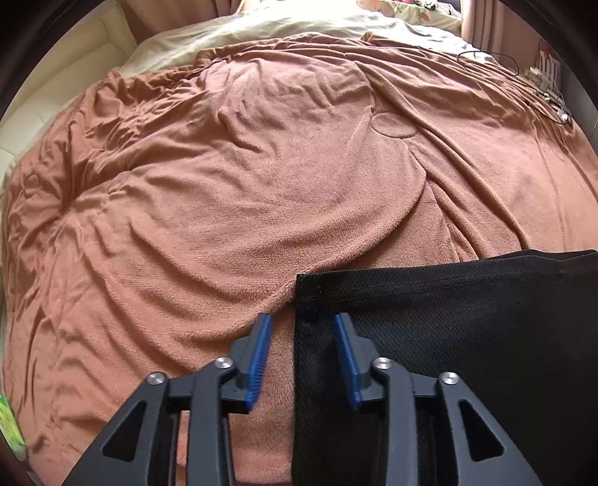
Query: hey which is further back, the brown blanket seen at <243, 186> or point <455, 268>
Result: The brown blanket seen at <243, 186>.
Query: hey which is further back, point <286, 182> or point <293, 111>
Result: Point <293, 111>.
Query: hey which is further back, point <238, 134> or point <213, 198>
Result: Point <238, 134>.
